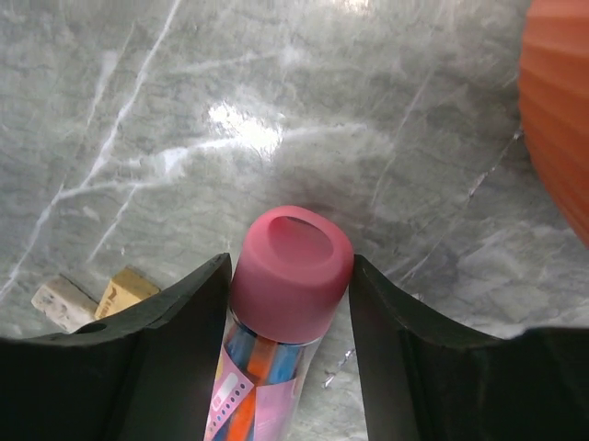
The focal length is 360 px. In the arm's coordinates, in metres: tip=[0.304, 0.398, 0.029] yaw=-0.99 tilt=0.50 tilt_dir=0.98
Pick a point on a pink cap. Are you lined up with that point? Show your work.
Pink cap: at (293, 271)
Spot straight below the gripper: (288, 263)
Gap right in the picture ≈ 0.009 m
Gap up in the picture ≈ 0.011 m, after correcting for the viewing angle (in raw pixels, the point is below the landing spot)
Picture right, in the arm's axes = (cos(yaw), sin(yaw)) = (cos(-0.99), sin(-0.99)) = (0.549, -0.836)
Picture up, in the arm's axes = (-sin(yaw), cos(yaw)) = (0.836, 0.549)
Move = gap right × picture right + gap up × picture up = 0.009 × (0.549, -0.836) + 0.011 × (0.836, 0.549) = (0.014, -0.001) m
New position = tip + move = (0.304, 0.398) + (0.014, -0.001) = (0.318, 0.397) m
Length of the move = √(0.014² + (-0.001)²) = 0.014 m
Lined up (within 0.02 m)? 0.014 < 0.02, so yes
